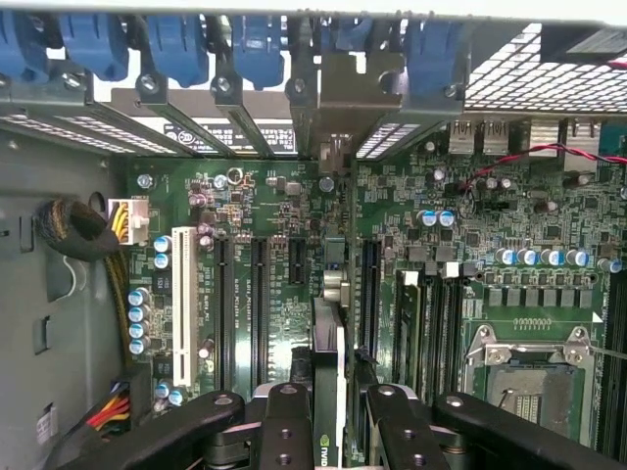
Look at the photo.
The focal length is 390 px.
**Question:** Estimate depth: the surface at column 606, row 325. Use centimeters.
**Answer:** approx. 22.1 centimeters

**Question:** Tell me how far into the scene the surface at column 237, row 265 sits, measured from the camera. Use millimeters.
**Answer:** approx. 216 millimeters

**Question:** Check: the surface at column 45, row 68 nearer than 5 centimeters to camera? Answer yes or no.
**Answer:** no

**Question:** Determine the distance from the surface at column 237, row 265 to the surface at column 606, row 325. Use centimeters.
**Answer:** approx. 21.6 centimeters

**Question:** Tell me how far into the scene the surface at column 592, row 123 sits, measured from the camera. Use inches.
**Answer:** approx. 7.2 inches

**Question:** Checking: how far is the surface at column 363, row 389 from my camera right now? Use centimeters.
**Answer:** approx. 11.4 centimeters

